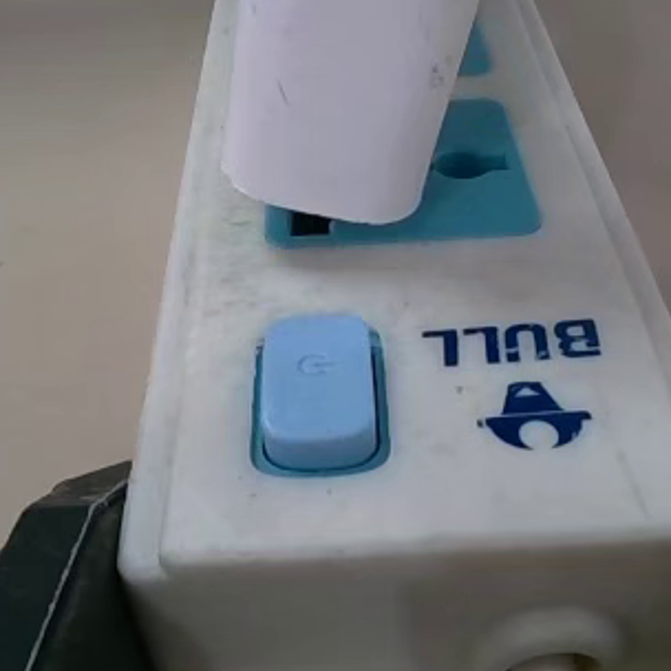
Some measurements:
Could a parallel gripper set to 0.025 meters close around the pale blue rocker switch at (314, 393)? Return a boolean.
True
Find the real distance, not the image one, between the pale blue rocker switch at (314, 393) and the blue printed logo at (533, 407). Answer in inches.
0.8
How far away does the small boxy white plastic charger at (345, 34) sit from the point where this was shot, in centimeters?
8.1
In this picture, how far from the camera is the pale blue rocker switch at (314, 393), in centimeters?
7.9
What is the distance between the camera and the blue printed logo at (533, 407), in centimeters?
8.1
